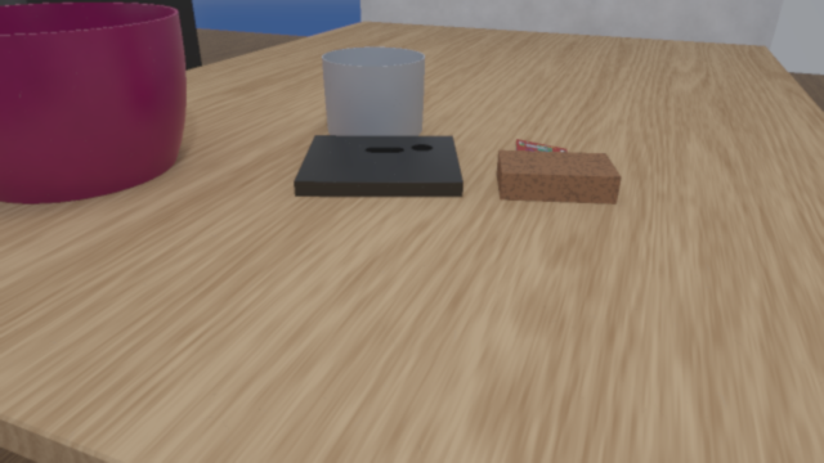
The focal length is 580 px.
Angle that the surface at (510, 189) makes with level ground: 90 deg
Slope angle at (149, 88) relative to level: 86 deg
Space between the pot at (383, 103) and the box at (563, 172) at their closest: 15.6 centimetres
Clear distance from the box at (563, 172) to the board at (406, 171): 3.7 centimetres
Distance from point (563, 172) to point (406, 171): 15.9 centimetres
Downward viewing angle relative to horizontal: 27 deg
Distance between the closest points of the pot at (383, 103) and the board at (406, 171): 1.7 centimetres
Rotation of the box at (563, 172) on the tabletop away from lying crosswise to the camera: 4 deg
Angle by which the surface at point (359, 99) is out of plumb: 1 deg
